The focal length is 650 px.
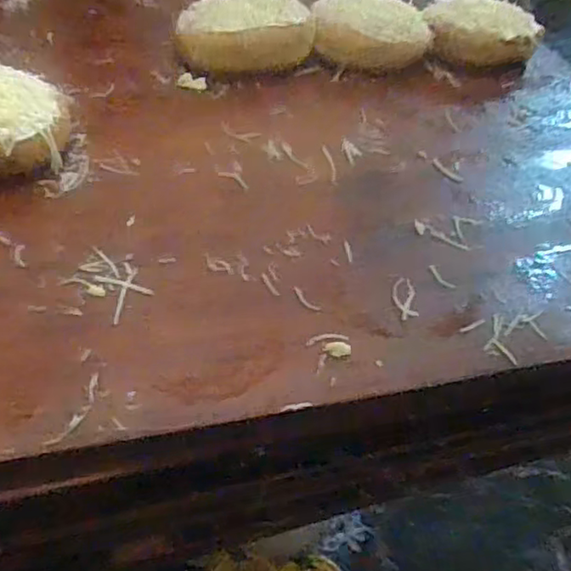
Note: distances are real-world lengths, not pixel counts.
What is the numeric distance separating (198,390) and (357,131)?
0.245m

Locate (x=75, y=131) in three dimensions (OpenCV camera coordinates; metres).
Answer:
(-0.132, -0.097, 0.407)

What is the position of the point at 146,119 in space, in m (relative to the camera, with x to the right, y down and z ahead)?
(-0.092, -0.110, 0.429)

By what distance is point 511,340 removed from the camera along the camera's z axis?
306 mm

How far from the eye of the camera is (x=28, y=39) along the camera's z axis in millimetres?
503

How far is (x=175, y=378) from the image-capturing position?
0.274 metres

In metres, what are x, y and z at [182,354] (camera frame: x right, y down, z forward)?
(-0.046, 0.031, 0.284)

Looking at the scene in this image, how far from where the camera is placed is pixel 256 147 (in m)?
0.416

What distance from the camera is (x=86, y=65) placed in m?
0.482

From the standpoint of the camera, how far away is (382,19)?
0.499 metres

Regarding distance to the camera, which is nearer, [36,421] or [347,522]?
[36,421]

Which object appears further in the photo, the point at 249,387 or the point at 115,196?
the point at 115,196

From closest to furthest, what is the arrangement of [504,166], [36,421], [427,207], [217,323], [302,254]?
[36,421]
[217,323]
[302,254]
[427,207]
[504,166]

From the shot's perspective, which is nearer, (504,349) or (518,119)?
(504,349)

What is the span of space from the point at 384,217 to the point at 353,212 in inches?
0.72

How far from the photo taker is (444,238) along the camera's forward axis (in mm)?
362

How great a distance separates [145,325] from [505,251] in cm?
19.6

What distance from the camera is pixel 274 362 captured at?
284 mm

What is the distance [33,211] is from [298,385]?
18.1cm

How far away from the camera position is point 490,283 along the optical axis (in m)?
0.336

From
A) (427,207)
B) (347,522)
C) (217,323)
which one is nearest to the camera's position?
(217,323)

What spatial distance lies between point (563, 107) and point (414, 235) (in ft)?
0.738

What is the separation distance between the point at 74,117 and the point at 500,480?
0.662m
